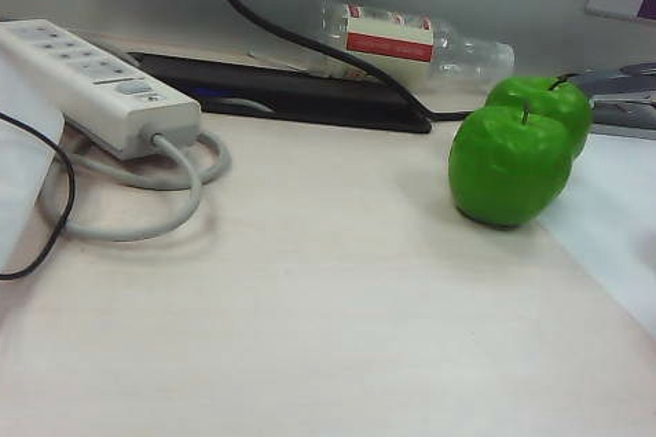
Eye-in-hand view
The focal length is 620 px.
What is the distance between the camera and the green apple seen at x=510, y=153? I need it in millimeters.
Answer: 389
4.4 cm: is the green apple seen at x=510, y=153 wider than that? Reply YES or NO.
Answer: YES
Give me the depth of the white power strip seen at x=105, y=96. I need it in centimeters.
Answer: 38.7
